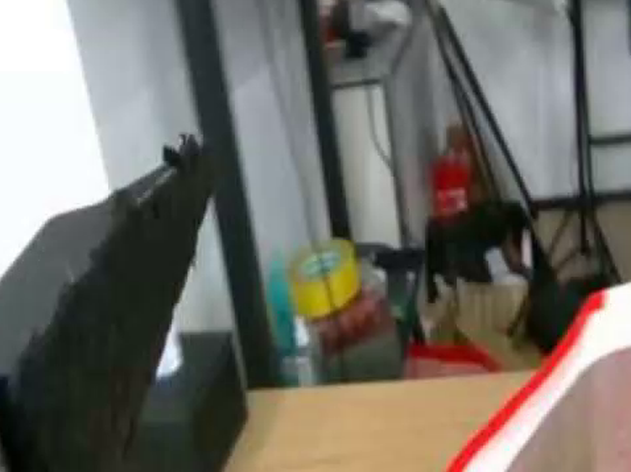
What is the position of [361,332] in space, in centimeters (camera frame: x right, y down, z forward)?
(7.8, 11.8, 106.7)

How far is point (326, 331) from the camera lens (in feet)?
3.438

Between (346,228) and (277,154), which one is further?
(346,228)

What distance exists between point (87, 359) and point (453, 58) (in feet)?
8.844

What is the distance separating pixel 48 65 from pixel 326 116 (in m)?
0.736

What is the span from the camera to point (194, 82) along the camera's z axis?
901 millimetres

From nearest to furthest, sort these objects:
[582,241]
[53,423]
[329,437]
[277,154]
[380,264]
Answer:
[53,423], [329,437], [277,154], [380,264], [582,241]

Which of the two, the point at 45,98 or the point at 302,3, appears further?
the point at 302,3

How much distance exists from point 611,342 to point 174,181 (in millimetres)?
259

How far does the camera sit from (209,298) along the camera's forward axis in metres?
1.042

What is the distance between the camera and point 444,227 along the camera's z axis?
95.15 inches

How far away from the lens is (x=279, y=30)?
127.3cm

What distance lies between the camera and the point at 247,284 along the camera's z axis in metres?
0.985

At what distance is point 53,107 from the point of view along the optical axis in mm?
820

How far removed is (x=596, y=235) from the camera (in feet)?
6.830

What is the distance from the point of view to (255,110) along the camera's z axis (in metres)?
1.161

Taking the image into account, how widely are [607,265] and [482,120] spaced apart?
958 millimetres

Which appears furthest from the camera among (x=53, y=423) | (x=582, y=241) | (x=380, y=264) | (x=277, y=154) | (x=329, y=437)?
(x=582, y=241)

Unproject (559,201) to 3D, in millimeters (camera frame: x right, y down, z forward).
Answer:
(1154, -119, 2905)

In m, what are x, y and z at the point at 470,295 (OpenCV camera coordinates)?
(0.524, 0.153, 2.125)

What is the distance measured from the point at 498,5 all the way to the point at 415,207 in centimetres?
96.7

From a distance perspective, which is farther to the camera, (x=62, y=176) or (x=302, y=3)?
(x=302, y=3)

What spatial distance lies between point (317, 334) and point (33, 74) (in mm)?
490
